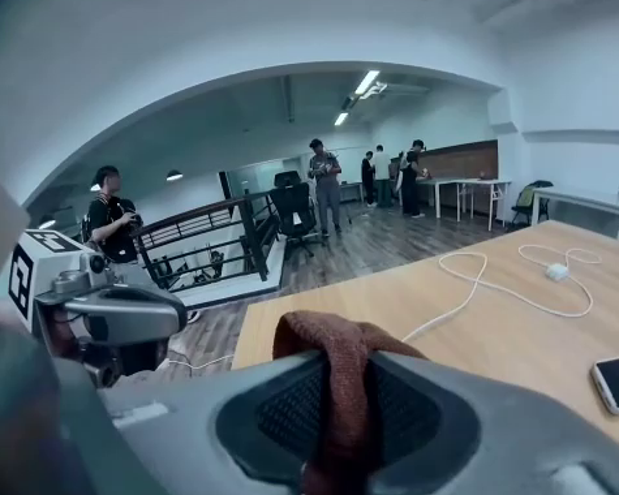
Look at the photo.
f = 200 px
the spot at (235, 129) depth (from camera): 493 centimeters.
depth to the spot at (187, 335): 166 centimeters.
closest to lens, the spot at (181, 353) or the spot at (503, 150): The spot at (181, 353).
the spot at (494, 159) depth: 212 centimeters.
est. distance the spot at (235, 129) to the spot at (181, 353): 541 centimeters.
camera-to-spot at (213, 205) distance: 187 centimeters.
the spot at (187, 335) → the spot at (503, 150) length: 459 centimeters.
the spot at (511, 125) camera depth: 155 centimeters.
